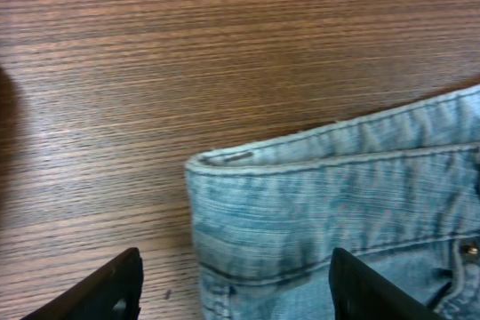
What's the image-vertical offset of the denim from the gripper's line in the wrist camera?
up 1.1 cm

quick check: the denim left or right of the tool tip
right

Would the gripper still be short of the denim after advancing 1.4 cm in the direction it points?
yes

